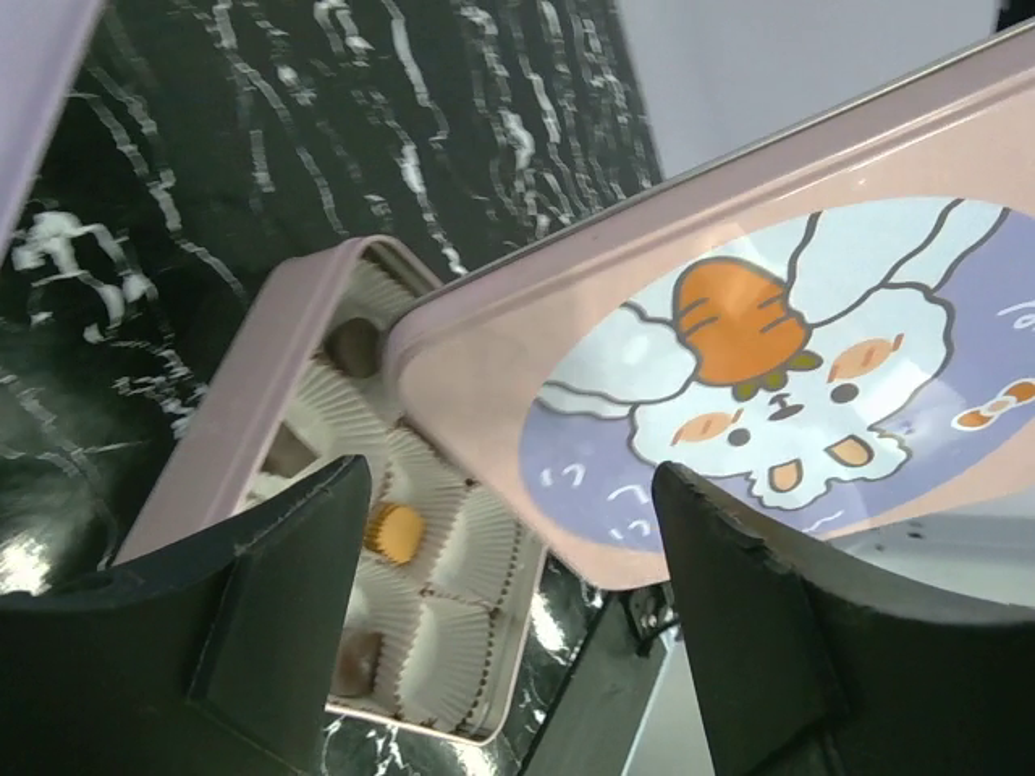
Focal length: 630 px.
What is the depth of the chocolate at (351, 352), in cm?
29.3
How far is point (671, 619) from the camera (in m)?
0.584
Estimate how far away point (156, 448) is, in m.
0.239
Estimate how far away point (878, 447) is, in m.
0.199
